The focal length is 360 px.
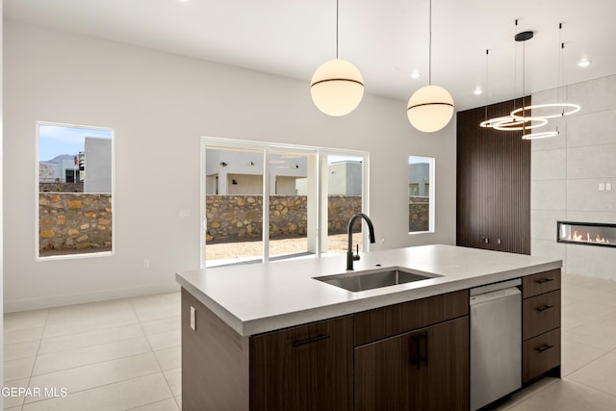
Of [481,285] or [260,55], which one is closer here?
[481,285]

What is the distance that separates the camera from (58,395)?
2398mm

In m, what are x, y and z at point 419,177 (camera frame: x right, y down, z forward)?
(2.35, -0.59, 7.68)

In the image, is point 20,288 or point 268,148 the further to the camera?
point 268,148

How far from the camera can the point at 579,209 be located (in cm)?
605

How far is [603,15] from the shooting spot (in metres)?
3.95

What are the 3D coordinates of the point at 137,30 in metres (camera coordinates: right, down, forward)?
(-2.00, -2.05, 4.26)

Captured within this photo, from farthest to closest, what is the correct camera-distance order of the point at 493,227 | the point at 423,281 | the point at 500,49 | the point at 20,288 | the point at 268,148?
the point at 493,227 → the point at 268,148 → the point at 500,49 → the point at 20,288 → the point at 423,281

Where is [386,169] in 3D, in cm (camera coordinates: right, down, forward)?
(153, -69, 710)

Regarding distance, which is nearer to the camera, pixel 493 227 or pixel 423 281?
pixel 423 281

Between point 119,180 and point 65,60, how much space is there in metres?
1.51

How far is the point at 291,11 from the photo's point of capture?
3.88m

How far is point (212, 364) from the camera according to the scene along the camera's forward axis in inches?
63.9

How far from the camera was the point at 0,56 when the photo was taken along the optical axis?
3.64ft

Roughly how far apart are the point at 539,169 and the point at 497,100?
1.62 meters

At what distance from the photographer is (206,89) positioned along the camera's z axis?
16.9 feet

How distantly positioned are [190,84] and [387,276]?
4.06m

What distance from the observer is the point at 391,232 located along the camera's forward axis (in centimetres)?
712

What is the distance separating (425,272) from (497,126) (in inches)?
137

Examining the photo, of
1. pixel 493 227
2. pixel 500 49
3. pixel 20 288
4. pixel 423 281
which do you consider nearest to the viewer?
pixel 423 281

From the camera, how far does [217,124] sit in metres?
5.25

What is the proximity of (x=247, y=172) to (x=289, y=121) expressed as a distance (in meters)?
1.10

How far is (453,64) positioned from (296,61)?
7.64 ft
